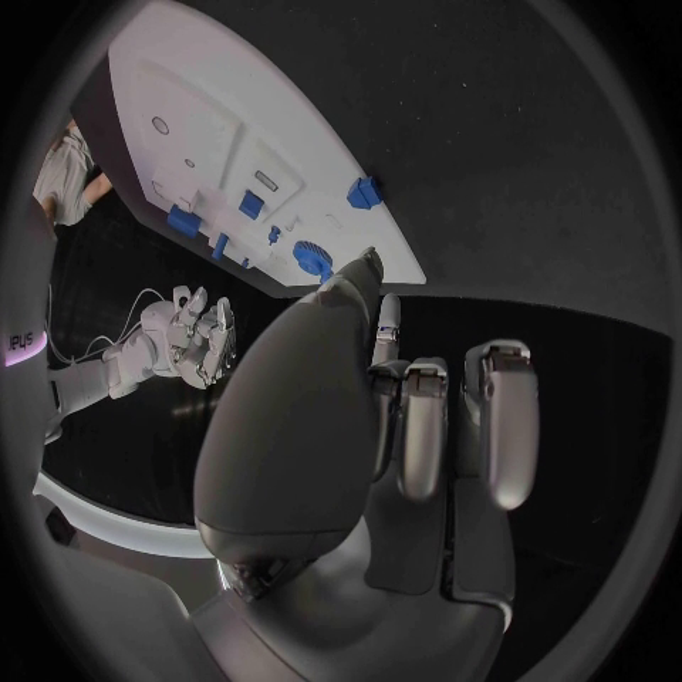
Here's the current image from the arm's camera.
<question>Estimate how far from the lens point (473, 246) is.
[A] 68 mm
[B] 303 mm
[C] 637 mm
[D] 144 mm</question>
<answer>[D]</answer>
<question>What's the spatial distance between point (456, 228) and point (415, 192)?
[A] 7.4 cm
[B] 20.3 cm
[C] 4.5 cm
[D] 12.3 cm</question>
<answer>[C]</answer>
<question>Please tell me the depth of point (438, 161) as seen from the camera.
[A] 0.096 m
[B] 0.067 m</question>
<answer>[A]</answer>
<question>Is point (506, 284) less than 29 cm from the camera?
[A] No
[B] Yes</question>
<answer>[B]</answer>
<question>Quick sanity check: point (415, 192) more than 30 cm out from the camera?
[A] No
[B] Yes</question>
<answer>[A]</answer>
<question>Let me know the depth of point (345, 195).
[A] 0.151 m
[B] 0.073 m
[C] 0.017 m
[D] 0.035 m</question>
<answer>[A]</answer>
